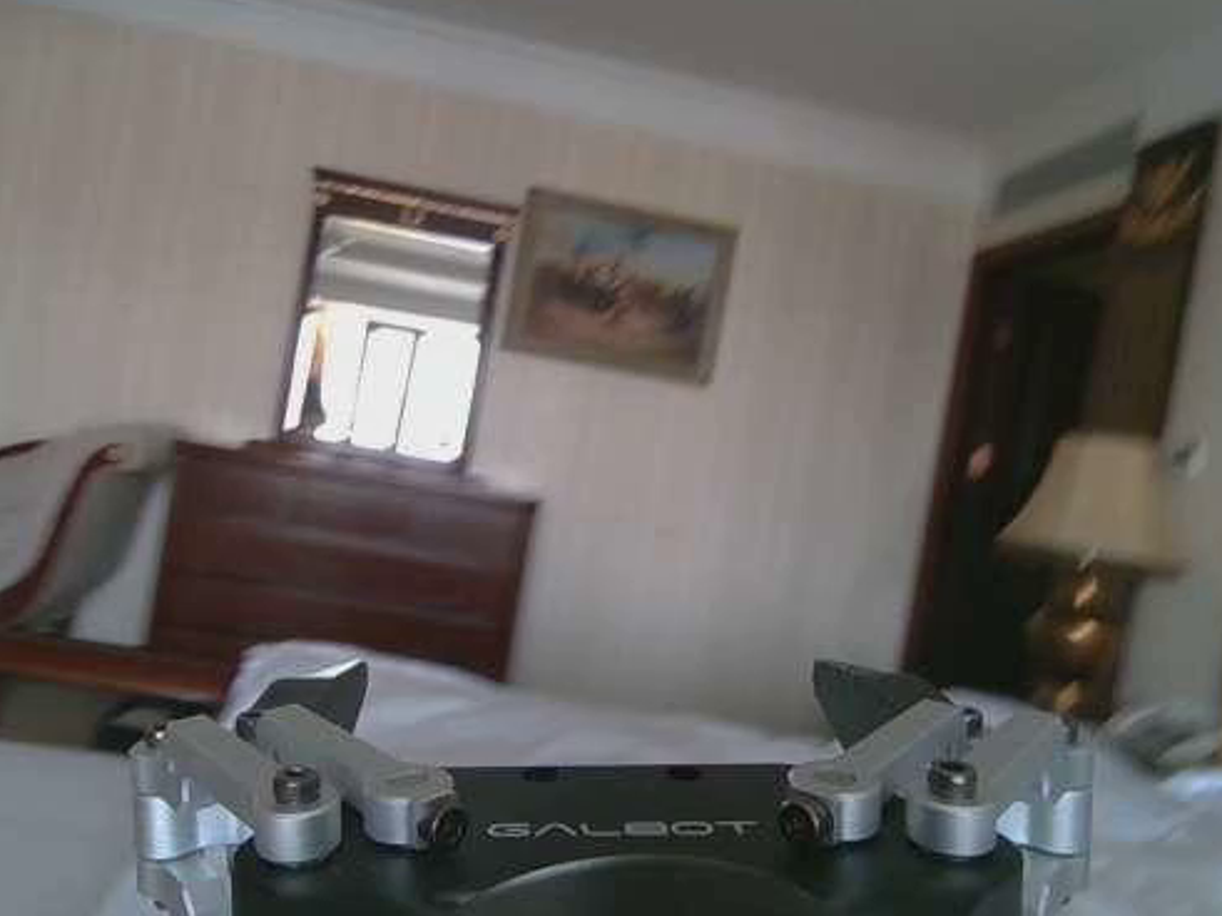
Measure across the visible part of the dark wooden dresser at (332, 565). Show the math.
Actual size ≈ 108.9 cm
Edges: (168, 540), (518, 594)
Apparent size = √((518 - 168)² + (594 - 540)²) = 354 px
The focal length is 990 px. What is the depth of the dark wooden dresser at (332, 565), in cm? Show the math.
Depth = focal length × actual size / apparent size = 990 × 108.9 / 354 = 304.6 cm
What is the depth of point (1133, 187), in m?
2.89
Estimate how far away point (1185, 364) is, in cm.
260.3
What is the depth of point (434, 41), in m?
3.48
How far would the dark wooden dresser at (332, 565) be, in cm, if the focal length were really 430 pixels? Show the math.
Depth = focal length × actual size / apparent size = 430 × 108.9 / 354 = 132.3 cm
